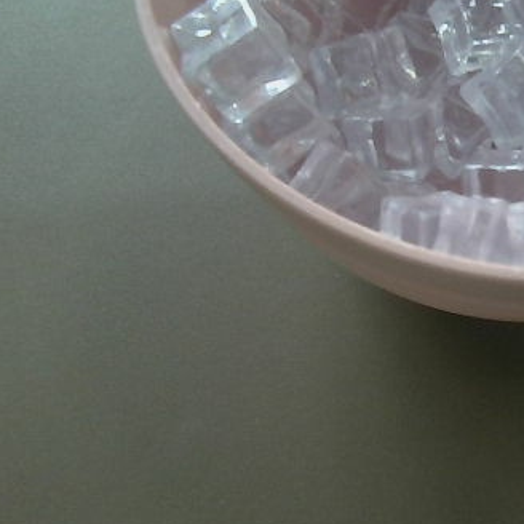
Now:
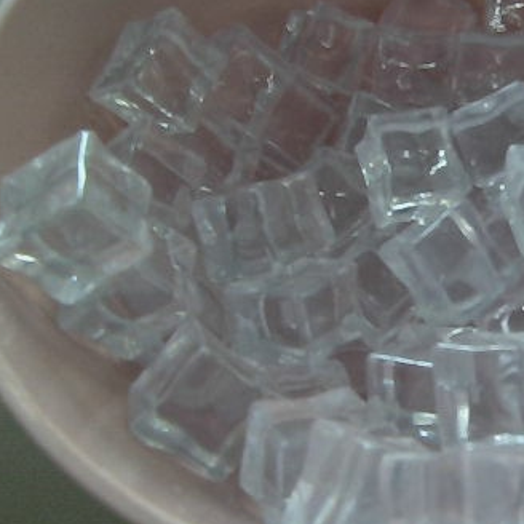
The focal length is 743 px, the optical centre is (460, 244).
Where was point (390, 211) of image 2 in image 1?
[465, 59]
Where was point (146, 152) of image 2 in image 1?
[263, 18]
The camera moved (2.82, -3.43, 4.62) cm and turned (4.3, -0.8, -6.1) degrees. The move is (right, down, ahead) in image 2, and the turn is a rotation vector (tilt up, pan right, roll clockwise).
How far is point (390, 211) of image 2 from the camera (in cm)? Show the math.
Same point in image 1: (465, 59)
Lens distortion: small
Corrected for the turn = (465, 59) rotated by (-4.3, 0.8, 6.1) degrees = (492, 119)
Shift in x = 492 - 390 = 102 px
Pixels from centre = 492 - 460 = 32 px
Depth = (focal length * move right - pixels from centre * move ahead) / shift = (743 * 2.82 - 32 * 4.62) / 102 = (2095.26 - 147.84) / 102 = 1947.42 / 102 = 19.1 cm
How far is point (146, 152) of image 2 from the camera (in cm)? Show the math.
Same point in image 1: (263, 18)
Lens distortion: small
Corrected for the turn = (263, 18) rotated by (-4.3, 0.8, 6.1) degrees = (300, 60)
Shift in x = 300 - 146 = 154 px
Pixels from centre = 300 - 460 = -160 px
Depth = (focal length * move right - pixels from centre * move ahead) / shift = (743 * 2.82 - (-160) * 4.62) / 154 = (2095.26 - (-739.2)) / 154 = 2834.46 / 154 = 18.4 cm
